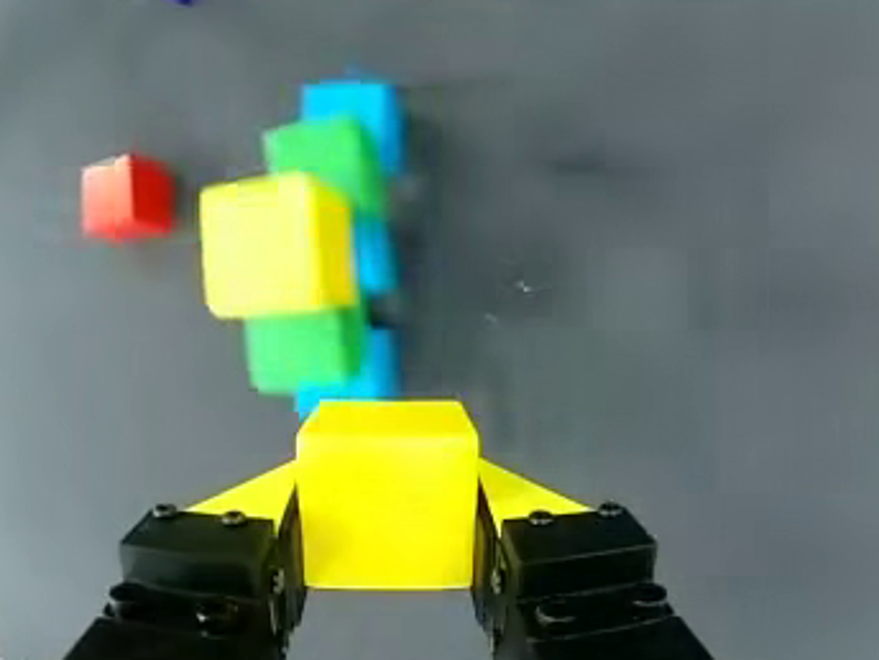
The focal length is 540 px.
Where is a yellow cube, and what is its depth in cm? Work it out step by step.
Position in the image: (274, 231)
Edges: (270, 177), (284, 312)
Apparent size = sqrt((284 - 270)^2 + (312 - 177)^2) = 136 px
Actual size: about 3.2 cm
Distance from the camera = focal length * actual size / apparent size = 540 * 3.2 / 136 = 12.7 cm
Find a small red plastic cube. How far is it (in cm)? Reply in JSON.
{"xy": [126, 188], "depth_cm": 20.3}
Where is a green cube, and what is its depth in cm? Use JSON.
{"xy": [330, 149], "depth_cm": 15.4}
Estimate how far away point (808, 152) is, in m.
0.18
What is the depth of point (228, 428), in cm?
22.1
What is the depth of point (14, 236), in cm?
25.4
